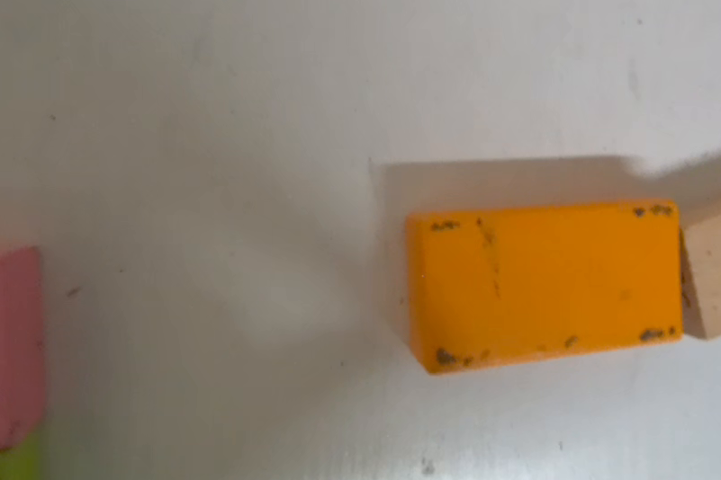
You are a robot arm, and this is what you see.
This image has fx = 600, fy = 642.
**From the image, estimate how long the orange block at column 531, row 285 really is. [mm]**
roughly 58mm

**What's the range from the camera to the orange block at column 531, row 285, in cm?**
roughly 12.0cm

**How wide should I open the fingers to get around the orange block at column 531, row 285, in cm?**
roughly 2.8cm

